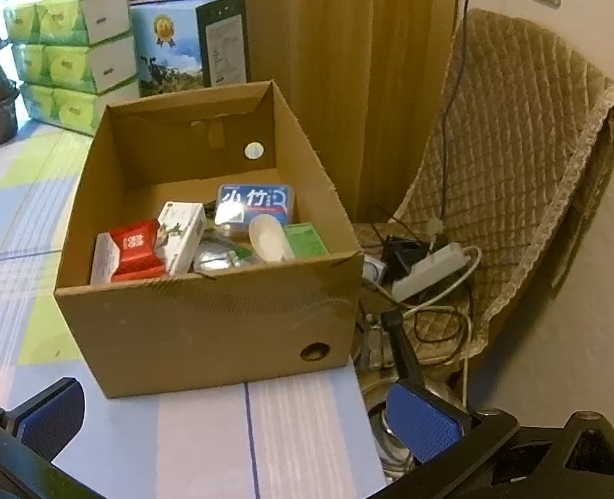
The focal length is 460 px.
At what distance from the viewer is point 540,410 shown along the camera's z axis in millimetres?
817

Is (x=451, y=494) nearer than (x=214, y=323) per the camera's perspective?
Yes

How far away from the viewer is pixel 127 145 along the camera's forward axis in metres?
0.55

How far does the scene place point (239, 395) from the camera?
371 millimetres

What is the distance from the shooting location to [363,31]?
34.65 inches

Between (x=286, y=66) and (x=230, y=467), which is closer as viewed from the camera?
(x=230, y=467)

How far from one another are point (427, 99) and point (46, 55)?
80.4cm

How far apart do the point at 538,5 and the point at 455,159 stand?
355 mm

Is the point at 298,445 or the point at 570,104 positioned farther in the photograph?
the point at 570,104

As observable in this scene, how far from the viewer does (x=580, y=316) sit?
0.70 meters

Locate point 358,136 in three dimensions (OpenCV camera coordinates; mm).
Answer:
(122, -256, 1041)

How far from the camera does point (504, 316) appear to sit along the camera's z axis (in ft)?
2.58

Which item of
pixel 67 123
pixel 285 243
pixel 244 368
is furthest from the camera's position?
pixel 67 123

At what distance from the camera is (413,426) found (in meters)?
0.11

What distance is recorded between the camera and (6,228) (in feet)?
1.76

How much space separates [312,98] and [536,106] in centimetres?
47.0

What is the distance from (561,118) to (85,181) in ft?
2.08

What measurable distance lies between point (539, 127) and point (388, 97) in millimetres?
414

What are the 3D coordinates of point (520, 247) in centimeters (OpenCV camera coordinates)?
(35.3, -0.7, 71.1)

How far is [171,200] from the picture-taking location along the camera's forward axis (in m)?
0.58

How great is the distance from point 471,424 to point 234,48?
75.1 cm

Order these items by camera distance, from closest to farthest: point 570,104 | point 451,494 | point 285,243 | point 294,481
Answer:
point 451,494
point 294,481
point 285,243
point 570,104

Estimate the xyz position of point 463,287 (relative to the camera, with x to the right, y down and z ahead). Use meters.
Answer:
(0.302, 0.070, 0.860)
